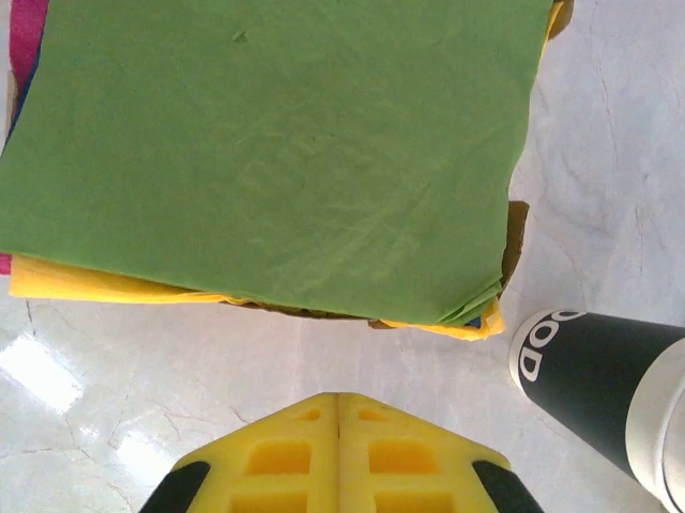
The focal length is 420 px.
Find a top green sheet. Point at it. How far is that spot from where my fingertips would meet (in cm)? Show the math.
Where the fingertips would meet: pixel (339, 416), depth ≈ 9.3 cm
Top green sheet: pixel (305, 154), depth ≈ 16.8 cm
Forward = object depth - fingertip depth = 16.8 - 9.3 = 7.5 cm
Right of the fingertips ≈ -1.3 cm
Down from the fingertips ≈ -7.6 cm
Distance = sqrt(forward^2 + right^2 + down^2) = sqrt(7.5^2 + (-1.3)^2 + (-7.6)^2) = 10.8 cm
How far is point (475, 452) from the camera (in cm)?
6.5
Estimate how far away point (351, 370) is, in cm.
24.5
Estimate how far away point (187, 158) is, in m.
0.15
